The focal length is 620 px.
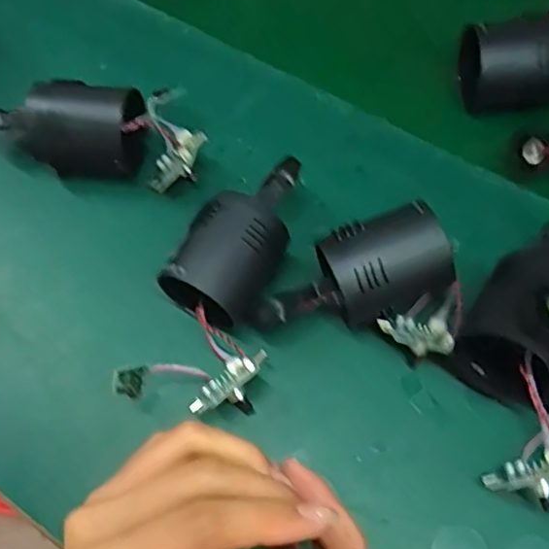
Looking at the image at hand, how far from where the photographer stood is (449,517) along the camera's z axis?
1.074 feet

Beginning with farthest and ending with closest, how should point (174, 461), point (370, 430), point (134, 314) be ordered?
point (134, 314) > point (370, 430) > point (174, 461)

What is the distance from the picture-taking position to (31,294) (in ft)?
1.304

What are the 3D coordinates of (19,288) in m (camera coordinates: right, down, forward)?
(-0.164, 0.009, 0.400)

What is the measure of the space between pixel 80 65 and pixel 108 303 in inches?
8.56

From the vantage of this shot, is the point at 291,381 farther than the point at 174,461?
Yes

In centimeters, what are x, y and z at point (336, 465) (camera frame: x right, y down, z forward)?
(3.5, 10.8, 34.1)

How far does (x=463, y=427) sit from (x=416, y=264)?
0.321 ft

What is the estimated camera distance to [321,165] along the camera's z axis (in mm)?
437

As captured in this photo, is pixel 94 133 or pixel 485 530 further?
pixel 94 133

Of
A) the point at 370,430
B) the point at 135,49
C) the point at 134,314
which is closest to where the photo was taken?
the point at 370,430

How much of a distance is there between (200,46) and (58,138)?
156 millimetres

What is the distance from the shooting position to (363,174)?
1.432 ft

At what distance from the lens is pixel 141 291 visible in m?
0.398

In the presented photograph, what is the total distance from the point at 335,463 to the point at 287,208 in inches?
6.86

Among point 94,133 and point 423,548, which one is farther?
point 94,133

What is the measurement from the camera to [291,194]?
42.6 centimetres

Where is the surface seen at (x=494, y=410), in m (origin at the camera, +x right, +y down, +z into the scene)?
(0.126, 0.078, 0.350)

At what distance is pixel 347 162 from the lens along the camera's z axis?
440 mm

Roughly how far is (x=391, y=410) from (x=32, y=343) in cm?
22.2

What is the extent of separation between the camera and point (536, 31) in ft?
1.412

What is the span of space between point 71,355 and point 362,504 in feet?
0.641

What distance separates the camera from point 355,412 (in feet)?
1.170
